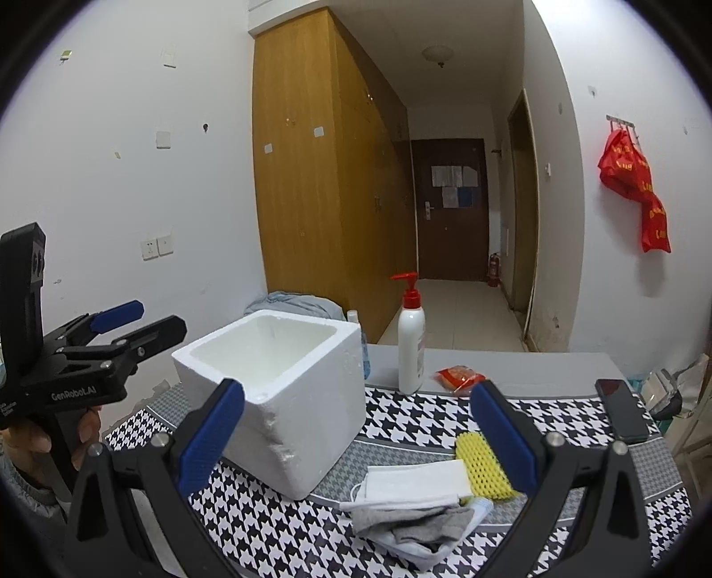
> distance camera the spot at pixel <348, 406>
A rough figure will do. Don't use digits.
thirty-two centimetres
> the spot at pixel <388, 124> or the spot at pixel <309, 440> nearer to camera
the spot at pixel <309, 440>
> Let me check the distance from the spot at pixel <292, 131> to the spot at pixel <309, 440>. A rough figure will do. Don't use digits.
one hundred sixty-three centimetres
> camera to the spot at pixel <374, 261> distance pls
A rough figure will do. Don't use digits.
two hundred one centimetres
